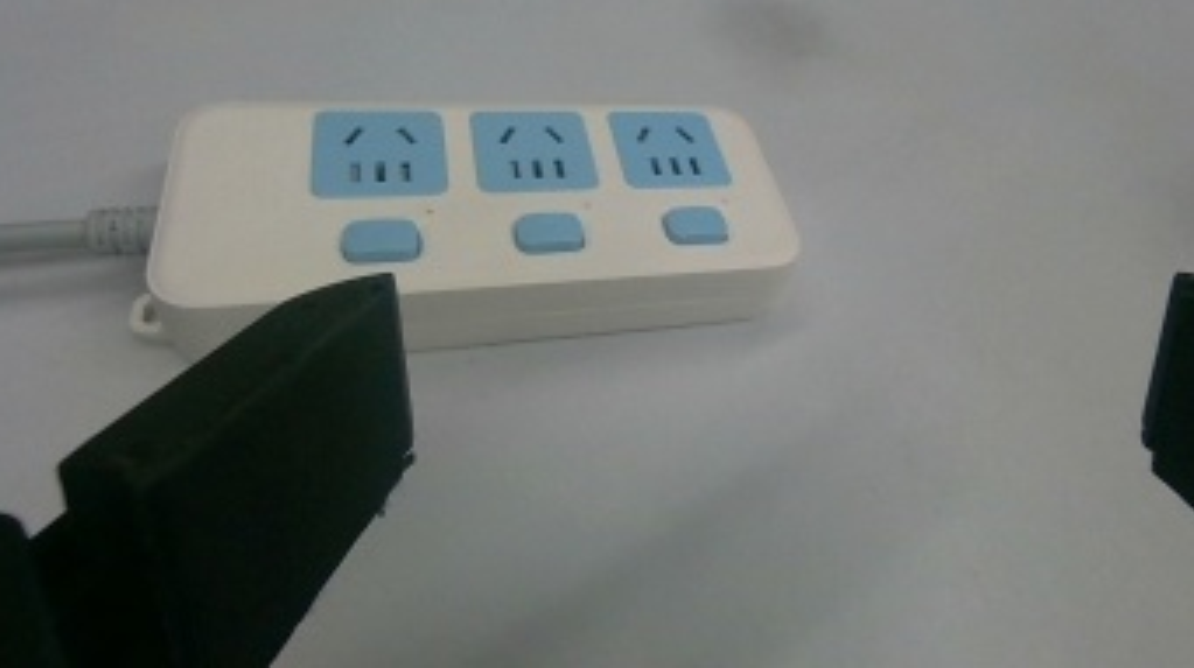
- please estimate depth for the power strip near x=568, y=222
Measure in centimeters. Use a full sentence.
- The power strip near x=568, y=222 appears at a camera distance of 20.7 cm.
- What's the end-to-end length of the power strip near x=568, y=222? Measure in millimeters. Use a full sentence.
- The length of the power strip near x=568, y=222 is about 163 mm.
